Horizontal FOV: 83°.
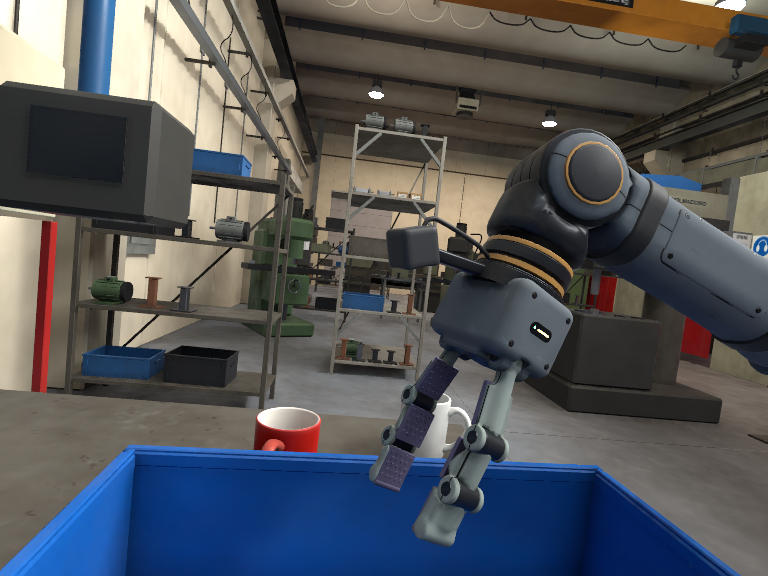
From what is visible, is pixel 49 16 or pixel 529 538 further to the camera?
pixel 49 16

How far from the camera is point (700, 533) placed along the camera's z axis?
218.1 centimetres

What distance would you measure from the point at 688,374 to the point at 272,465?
312.37 inches

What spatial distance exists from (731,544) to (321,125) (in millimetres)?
16406

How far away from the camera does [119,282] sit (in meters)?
2.924

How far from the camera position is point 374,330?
7466 millimetres

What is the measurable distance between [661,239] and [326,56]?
41.396 feet

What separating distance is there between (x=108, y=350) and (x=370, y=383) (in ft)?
7.249

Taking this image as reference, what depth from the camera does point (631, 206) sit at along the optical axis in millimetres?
288

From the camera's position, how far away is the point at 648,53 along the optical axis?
9.516 m

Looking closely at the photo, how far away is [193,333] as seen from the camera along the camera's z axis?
5.584 metres

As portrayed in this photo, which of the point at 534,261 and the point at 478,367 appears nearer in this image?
the point at 534,261

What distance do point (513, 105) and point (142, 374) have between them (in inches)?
539.77

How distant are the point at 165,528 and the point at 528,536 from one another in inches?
12.74

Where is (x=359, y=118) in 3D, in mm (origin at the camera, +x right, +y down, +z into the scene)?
(-901, -6237, 15858)

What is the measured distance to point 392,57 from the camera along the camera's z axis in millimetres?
11149

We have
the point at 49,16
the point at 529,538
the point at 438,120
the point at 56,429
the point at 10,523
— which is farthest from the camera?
the point at 438,120

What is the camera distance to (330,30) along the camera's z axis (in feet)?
34.973

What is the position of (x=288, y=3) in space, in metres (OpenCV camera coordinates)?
(-1.994, -5.939, 8.998)

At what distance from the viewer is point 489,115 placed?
14.094 meters

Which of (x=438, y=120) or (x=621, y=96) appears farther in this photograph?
(x=438, y=120)

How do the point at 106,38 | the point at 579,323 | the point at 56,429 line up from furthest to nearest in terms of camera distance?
the point at 579,323, the point at 106,38, the point at 56,429

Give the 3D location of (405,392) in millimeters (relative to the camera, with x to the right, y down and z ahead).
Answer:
(16, 77, 316)
